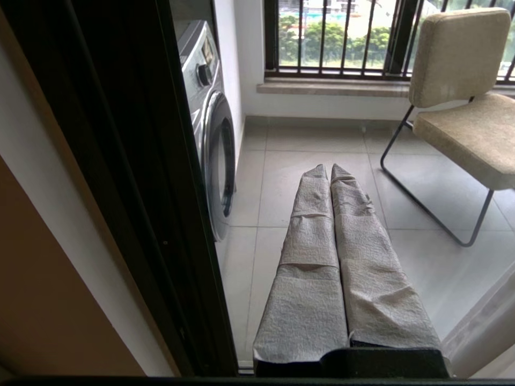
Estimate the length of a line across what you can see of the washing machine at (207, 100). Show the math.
Actual span ≈ 61.6 cm
Opposite edges: (192, 21), (230, 215)
Span in pixels = √((230 − 192)² + (215 − 21)²) = 198 px
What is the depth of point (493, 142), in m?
1.397
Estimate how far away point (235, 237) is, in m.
1.486
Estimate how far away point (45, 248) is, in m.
0.379
